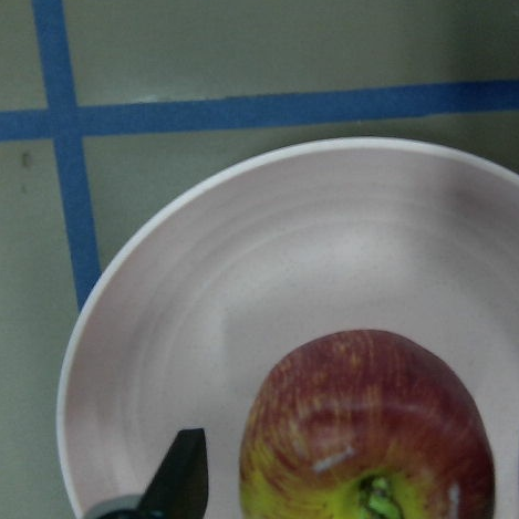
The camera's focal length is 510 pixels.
wrist frame vert delta from the gripper's centerline to the apple at x=364, y=429 = 2.0 cm up
